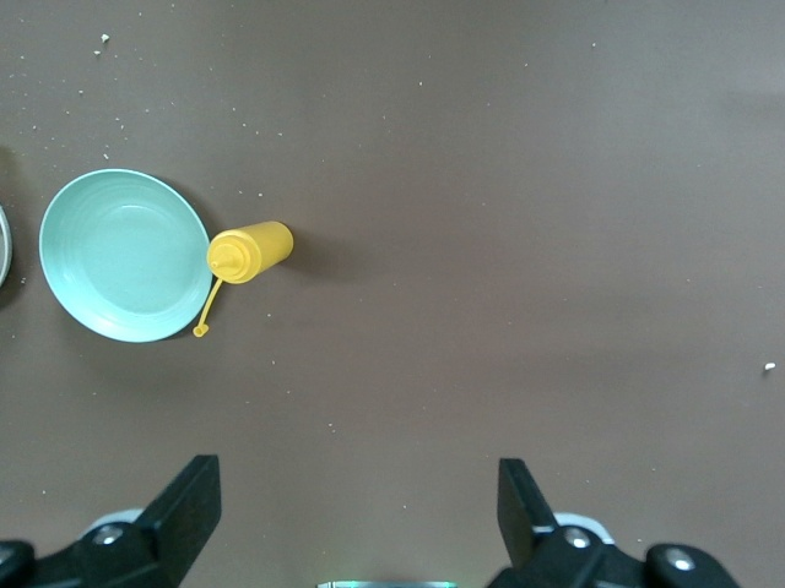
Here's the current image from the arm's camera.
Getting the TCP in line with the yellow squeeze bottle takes twelve centimetres to the left and seven centimetres up.
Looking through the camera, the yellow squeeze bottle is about forty centimetres away.
